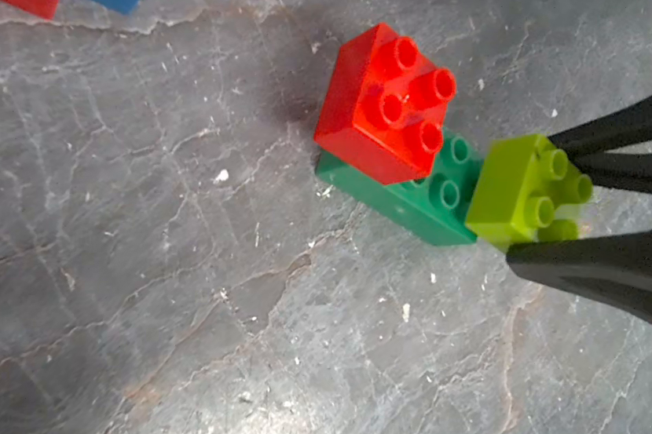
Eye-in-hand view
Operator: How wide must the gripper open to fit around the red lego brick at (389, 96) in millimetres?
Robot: ~35 millimetres
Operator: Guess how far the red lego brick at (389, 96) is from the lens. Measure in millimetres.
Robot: ~147 millimetres
